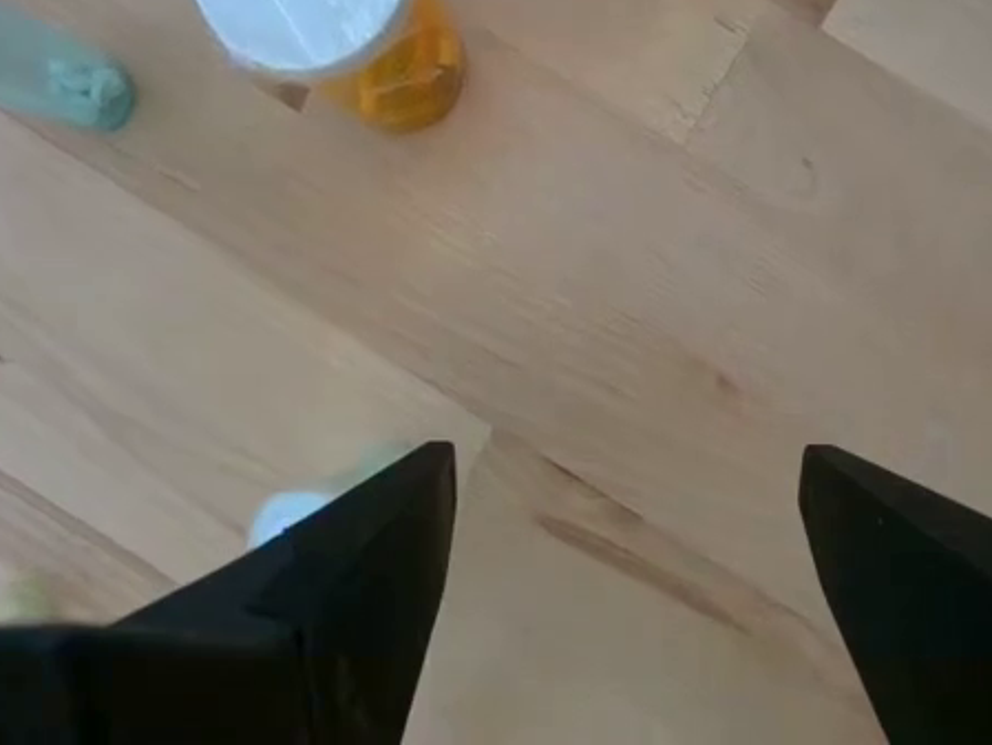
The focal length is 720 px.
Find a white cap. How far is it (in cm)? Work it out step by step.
Pixel: (303, 7)
Endpoints: (202, 13), (405, 13)
Apparent span = 405 - 202 = 203 px
True span ~ 4.1 cm
Depth = focal length * true span / apparent span = 720 * 4.1 / 203 = 14.5 cm
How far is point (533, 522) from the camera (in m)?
0.21
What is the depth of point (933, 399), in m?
0.20
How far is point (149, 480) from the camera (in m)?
0.22
